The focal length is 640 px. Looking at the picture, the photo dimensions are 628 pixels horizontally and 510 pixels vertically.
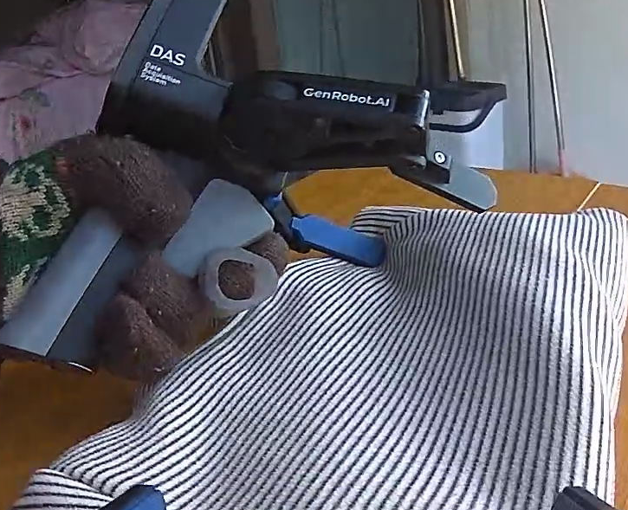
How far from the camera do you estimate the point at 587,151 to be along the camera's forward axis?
182.5cm

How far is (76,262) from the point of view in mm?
243

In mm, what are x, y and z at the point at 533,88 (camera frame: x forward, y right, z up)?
(1794, 636, 507)

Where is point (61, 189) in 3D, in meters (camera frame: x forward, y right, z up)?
(0.247, -0.102, 0.029)

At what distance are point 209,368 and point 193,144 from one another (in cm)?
9.7

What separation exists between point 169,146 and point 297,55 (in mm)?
1403

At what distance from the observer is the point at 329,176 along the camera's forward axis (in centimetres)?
63.7

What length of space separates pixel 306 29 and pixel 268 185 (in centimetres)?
144.1

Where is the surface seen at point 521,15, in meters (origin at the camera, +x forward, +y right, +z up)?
(1.748, 0.595, 0.725)

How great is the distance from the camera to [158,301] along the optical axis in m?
0.258

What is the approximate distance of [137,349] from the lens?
0.252 meters

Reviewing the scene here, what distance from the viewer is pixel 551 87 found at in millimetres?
1716

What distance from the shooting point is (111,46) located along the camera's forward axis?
63.59 inches

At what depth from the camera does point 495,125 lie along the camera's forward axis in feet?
5.394

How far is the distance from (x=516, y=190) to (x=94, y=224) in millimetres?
392

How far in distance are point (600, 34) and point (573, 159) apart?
0.404m

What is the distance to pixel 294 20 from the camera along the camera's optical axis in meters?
1.574
